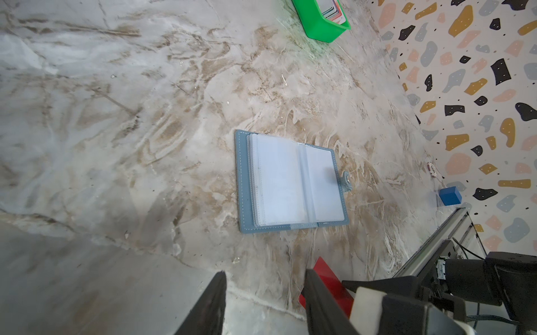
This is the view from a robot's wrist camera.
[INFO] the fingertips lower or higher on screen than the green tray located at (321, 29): lower
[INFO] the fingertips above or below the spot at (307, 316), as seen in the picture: above
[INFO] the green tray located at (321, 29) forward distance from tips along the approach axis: 13.6 inches
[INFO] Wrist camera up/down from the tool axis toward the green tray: up
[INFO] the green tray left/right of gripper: right
